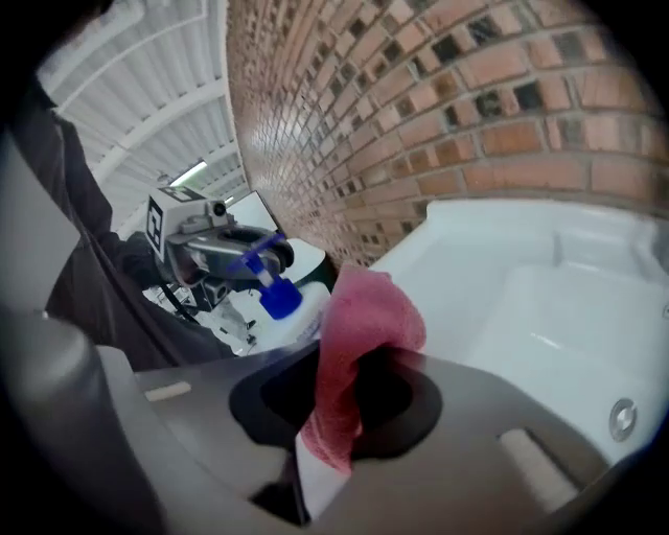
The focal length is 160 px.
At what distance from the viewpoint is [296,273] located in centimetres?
139.0

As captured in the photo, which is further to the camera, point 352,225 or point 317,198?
point 317,198

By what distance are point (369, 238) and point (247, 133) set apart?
188.3 cm

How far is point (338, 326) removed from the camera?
0.080 metres

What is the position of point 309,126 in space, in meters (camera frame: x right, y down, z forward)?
(-0.113, -0.582, 0.535)

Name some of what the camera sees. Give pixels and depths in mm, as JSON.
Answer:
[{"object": "blue pump", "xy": [280, 298], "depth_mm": 121}]

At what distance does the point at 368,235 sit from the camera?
2.338 feet

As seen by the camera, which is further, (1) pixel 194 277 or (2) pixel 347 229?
(2) pixel 347 229

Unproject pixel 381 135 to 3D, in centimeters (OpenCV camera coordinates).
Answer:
(11.8, -34.5, 34.2)

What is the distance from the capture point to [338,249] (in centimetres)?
115.9

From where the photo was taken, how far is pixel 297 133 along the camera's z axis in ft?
2.074

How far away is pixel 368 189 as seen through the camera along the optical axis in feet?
1.723

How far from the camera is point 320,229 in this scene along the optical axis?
1231mm

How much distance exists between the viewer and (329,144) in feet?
1.718

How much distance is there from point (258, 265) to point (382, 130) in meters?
0.450

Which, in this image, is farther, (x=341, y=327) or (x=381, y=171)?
(x=381, y=171)

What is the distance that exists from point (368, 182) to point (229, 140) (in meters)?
4.109

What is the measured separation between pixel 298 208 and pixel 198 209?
4.375ft
